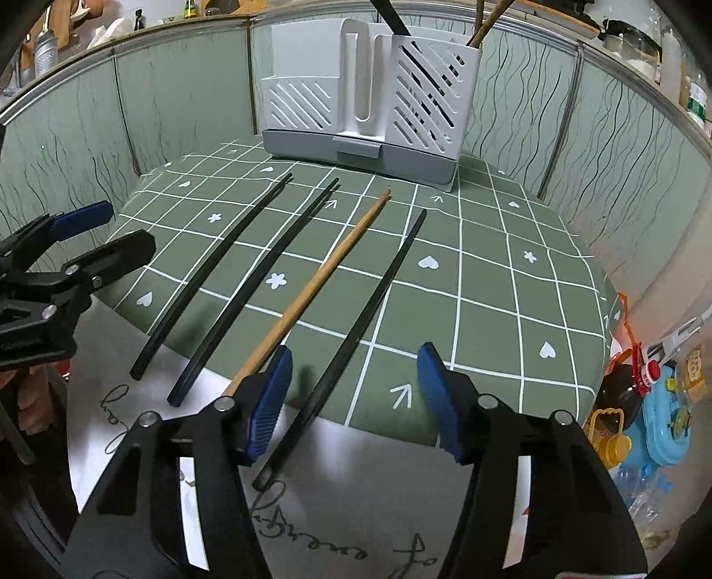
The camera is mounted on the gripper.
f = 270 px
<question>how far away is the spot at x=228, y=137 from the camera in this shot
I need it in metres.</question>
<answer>0.749</answer>
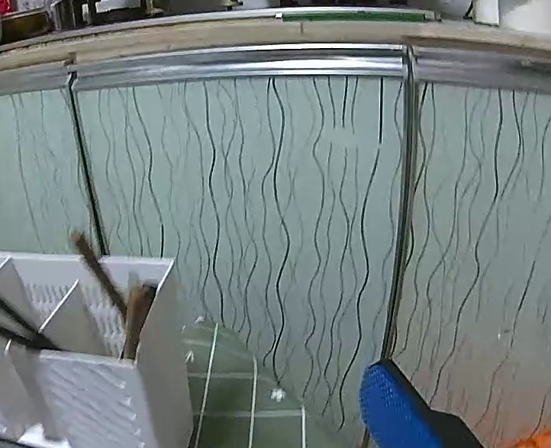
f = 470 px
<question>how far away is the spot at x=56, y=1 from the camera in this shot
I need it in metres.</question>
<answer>0.934</answer>
